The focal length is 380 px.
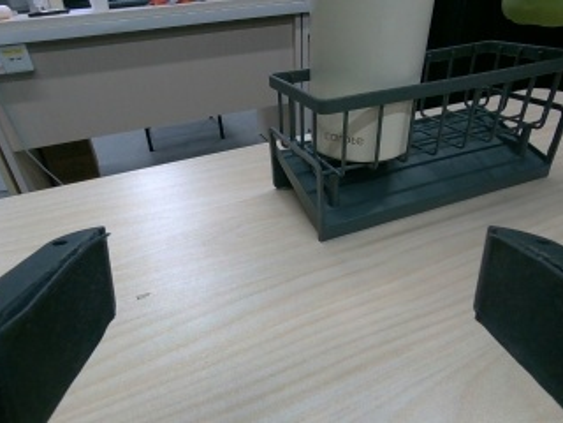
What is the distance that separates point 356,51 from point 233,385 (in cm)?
20.9

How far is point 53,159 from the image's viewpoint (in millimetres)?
1638

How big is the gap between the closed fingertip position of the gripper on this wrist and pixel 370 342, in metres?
0.121

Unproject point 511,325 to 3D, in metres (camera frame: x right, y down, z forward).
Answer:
(0.049, 0.024, 0.083)

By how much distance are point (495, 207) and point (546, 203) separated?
0.043 metres

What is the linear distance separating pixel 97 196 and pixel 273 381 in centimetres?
26.6

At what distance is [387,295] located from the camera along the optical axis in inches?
9.34

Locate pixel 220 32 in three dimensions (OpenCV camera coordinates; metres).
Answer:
(-0.226, -0.661, 1.401)

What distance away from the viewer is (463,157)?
1.131ft

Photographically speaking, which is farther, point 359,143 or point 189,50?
point 189,50

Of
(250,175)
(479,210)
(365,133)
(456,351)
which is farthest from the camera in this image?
(250,175)

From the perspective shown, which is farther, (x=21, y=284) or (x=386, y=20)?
(x=386, y=20)

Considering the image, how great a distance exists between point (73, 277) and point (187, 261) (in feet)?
0.663

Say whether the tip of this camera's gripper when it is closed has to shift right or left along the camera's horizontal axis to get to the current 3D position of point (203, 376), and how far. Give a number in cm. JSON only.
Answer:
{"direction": "left", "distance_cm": 4.4}

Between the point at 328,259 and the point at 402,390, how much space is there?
10.2cm

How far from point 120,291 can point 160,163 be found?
6.036 ft

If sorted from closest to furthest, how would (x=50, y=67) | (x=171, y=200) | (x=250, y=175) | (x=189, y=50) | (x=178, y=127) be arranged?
(x=171, y=200), (x=250, y=175), (x=50, y=67), (x=189, y=50), (x=178, y=127)

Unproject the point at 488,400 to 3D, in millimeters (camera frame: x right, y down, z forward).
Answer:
(94, 87, 178)

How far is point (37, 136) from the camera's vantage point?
1.330 meters

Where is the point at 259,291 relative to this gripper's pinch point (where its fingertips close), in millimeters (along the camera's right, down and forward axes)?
(-19, 44, 130)

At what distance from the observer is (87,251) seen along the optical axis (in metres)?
0.079

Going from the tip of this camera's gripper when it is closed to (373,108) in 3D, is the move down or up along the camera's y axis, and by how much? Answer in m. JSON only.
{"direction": "up", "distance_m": 0.077}

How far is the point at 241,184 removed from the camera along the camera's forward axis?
372 mm

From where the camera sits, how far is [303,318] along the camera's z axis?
224 millimetres

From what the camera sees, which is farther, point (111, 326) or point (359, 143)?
point (359, 143)

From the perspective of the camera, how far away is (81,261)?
77 mm

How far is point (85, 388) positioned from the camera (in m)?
0.188
